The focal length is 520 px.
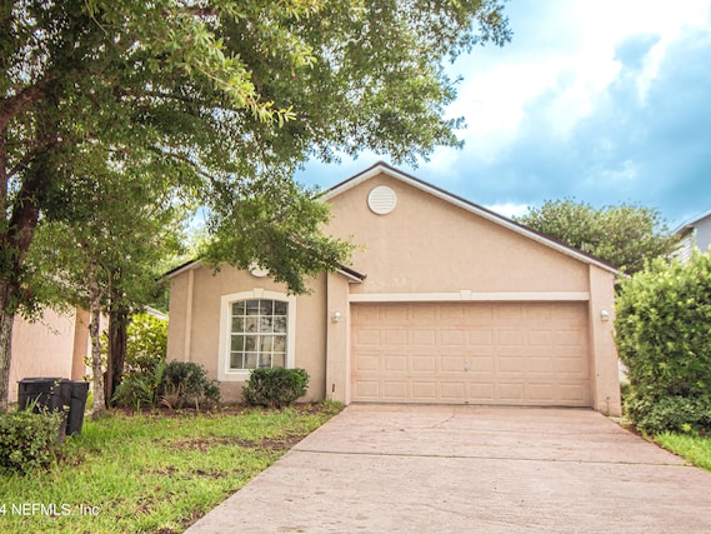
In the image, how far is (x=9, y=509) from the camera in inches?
177

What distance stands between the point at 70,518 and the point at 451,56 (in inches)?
292

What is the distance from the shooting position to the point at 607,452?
7084 millimetres

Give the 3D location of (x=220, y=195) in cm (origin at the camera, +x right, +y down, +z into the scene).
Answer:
(-219, -116, 852)

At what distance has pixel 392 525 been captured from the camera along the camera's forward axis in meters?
4.25

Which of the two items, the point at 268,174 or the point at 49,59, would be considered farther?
the point at 268,174

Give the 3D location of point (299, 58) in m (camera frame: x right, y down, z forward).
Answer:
(-0.50, -1.88, 4.71)

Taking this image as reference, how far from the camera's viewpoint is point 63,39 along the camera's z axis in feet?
18.4

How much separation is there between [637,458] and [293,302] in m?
7.46

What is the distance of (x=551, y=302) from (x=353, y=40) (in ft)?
24.0

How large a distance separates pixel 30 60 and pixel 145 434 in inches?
210

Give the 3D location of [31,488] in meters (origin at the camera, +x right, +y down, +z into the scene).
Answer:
(-3.09, 2.11, 5.03)

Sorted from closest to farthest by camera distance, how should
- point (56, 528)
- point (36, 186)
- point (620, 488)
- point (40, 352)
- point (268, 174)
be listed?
1. point (56, 528)
2. point (620, 488)
3. point (36, 186)
4. point (268, 174)
5. point (40, 352)

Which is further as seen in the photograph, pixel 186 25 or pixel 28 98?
pixel 28 98

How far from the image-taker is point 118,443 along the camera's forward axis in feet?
23.7

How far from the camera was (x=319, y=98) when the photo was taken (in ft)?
21.9

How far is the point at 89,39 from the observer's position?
548 centimetres

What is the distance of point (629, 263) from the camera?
19670 millimetres

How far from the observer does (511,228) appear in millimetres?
11596

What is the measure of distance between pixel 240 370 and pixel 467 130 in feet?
23.8

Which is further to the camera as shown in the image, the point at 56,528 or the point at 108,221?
the point at 108,221

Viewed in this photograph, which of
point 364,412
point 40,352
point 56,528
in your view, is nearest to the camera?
point 56,528

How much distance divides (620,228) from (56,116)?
1976 centimetres
